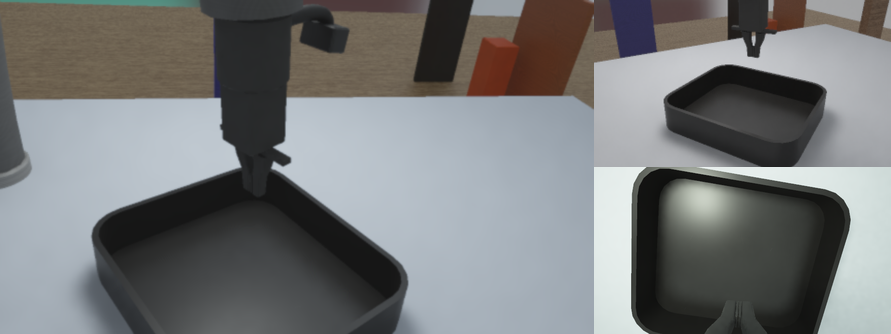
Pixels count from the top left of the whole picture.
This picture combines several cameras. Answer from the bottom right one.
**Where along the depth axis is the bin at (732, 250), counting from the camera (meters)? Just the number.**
0.263

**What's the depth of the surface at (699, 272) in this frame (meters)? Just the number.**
0.271

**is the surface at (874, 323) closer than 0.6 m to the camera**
yep

